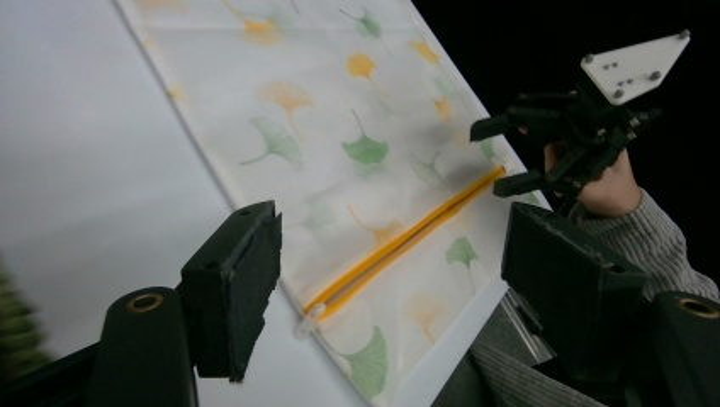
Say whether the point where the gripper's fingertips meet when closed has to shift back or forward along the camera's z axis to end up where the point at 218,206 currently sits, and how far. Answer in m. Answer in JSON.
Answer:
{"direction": "forward", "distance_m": 0.140}

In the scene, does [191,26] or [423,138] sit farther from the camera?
[423,138]

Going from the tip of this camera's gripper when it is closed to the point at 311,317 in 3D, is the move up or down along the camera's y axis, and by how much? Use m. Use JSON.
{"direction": "down", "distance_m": 0.071}

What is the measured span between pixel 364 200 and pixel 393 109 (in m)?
0.141

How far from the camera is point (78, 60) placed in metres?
0.242

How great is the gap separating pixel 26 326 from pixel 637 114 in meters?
0.456

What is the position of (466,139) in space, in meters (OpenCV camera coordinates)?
(0.140, -0.085, 0.487)

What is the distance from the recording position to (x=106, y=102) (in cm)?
24.1

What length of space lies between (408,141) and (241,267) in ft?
1.163

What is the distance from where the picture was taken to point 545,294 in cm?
8.4

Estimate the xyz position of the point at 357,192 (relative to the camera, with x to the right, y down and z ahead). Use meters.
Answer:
(-0.002, -0.010, 0.333)

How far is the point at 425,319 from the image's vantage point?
0.318m

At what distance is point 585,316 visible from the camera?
7.2 centimetres

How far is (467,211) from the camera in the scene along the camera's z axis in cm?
42.0

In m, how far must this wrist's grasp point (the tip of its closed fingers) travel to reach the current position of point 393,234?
0.224

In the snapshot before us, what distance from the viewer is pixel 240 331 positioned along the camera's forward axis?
0.074m

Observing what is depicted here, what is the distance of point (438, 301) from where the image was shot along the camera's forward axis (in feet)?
1.103

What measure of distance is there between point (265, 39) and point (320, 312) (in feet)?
0.844

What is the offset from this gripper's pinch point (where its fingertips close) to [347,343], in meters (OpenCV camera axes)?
(-0.019, 0.093, 0.150)

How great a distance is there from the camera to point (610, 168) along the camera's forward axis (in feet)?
1.198

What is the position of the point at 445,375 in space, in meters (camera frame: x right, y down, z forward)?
(0.072, 0.144, 0.308)

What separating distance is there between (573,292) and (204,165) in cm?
24.5

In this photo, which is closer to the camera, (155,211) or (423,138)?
(155,211)

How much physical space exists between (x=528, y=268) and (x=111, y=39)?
1.011 ft
